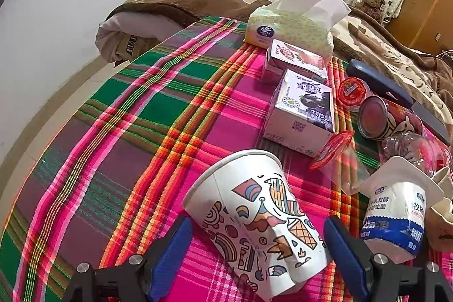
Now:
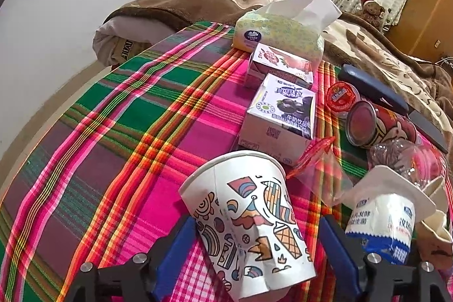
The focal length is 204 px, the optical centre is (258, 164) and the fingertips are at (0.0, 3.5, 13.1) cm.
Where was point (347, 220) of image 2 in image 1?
[366, 207]
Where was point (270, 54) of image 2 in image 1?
[286, 50]
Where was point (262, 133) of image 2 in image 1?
[288, 127]
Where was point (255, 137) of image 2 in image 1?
[281, 131]
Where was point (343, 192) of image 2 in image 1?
[361, 182]
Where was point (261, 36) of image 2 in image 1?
[274, 31]
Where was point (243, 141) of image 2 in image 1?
[268, 135]
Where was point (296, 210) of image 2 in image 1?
[319, 198]
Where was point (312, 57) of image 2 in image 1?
[323, 53]
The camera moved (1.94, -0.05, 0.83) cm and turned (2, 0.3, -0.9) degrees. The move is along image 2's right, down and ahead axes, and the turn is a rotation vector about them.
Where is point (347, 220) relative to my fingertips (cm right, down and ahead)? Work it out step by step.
In image 1: (366, 207)
Lens distortion: too large to triangulate
Depth by eye: about 14.9 cm
Right of the camera: about 7.1 cm
Down from the camera: about 4.6 cm
Offset = (right, down, depth) - fingertips = (7.1, 4.6, 14.9) - (0.0, 3.5, 13.1) = (7.1, 1.1, 1.8) cm
If I closed now, would that point be between the fingertips? no
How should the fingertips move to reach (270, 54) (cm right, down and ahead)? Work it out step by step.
In image 1: (286, 50)
Lens distortion: too large to triangulate
Depth by eye: about 20.5 cm
Right of the camera: about 1.3 cm
Down from the camera: about -12.3 cm
Offset = (right, down, depth) - fingertips = (1.3, -12.3, 20.5) - (0.0, 3.5, 13.1) = (1.3, -15.8, 7.4) cm
If I closed now, would that point be between the fingertips? no
